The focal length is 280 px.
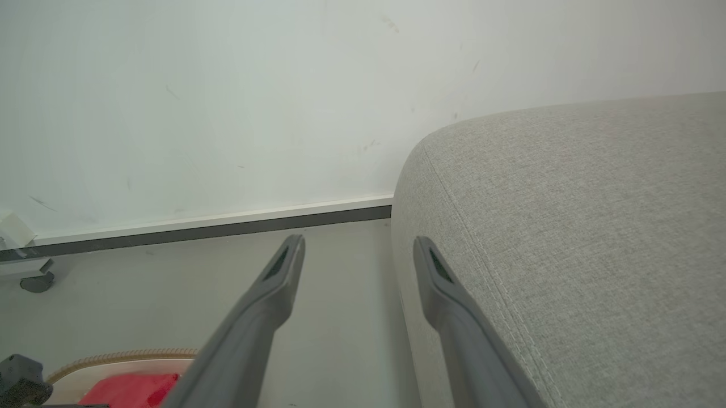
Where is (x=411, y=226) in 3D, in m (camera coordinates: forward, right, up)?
(0.304, 0.055, 0.000)

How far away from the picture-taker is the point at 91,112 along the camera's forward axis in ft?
1.753

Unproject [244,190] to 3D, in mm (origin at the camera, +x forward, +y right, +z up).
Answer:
(673, -284, 88)

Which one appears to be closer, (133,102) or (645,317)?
(645,317)

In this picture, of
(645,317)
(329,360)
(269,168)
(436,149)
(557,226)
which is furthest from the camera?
(269,168)

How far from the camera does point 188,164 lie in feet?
2.038

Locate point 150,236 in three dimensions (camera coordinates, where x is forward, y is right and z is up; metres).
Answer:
(0.744, -0.575, -0.027)

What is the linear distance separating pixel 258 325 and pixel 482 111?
634 millimetres

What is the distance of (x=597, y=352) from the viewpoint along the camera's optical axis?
0.129m

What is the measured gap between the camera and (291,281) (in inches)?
3.47

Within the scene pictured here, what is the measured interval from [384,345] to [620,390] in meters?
0.408

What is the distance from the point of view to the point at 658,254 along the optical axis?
146mm

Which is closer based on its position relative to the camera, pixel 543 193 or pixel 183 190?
pixel 543 193

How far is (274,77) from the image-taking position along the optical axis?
518 mm

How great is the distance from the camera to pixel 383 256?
2.137 ft

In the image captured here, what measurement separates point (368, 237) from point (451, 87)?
38.2 cm

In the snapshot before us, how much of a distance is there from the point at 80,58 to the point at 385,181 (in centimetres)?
63.9

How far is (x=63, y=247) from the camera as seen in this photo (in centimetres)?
73.8

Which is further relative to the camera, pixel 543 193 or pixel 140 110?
pixel 140 110

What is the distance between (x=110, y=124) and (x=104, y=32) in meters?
0.179

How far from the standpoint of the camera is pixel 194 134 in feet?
1.897

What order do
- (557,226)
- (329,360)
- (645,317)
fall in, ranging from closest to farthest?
1. (645,317)
2. (557,226)
3. (329,360)

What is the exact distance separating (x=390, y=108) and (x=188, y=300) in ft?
1.975
